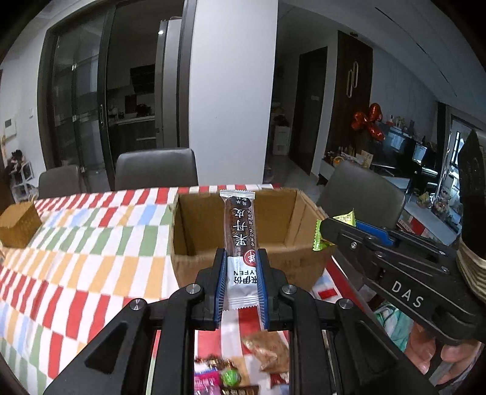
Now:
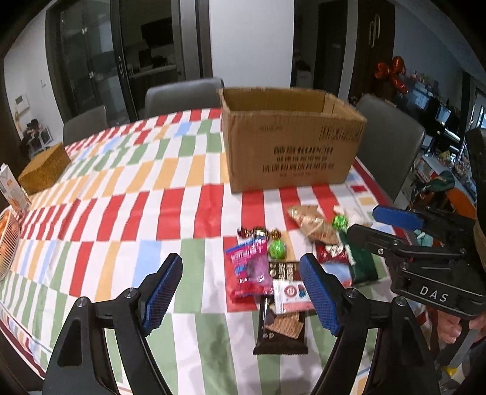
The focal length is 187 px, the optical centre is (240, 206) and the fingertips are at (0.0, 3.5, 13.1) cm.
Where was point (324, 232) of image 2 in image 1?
[278, 364]
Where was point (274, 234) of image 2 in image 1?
[228, 364]
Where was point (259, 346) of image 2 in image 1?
out of view
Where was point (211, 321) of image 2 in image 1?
out of view
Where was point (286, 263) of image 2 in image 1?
[239, 390]
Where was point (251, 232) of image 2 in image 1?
[205, 360]
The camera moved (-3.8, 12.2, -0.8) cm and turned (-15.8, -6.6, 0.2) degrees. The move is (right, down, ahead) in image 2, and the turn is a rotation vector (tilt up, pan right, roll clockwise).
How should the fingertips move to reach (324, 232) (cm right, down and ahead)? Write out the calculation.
In image 1: (278, 364)
Lens distortion: too large to triangulate
Estimated depth ~ 23.7 cm
Right of the camera ~ 11.5 cm
Down from the camera ~ 3.5 cm
Offset = (right, down, depth) - fingertips = (11.5, 3.5, 23.7) - (0.0, 3.5, 13.1) = (11.5, 0.0, 10.6) cm
Between the fingers? no
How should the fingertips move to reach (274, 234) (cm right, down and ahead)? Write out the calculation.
In image 1: (228, 364)
Lens distortion: too large to triangulate
Estimated depth ~ 25.3 cm
Right of the camera = (x - centre x) * depth / focal length = (274 - 240) * 25.3 / 187 = 4.6 cm
Down from the camera = (y - centre y) * depth / focal length = (234 - 206) * 25.3 / 187 = 3.8 cm
Offset = (right, down, depth) - fingertips = (4.6, 3.8, 25.3) - (0.0, 3.5, 13.1) = (4.6, 0.3, 12.2) cm
Between the fingers? no
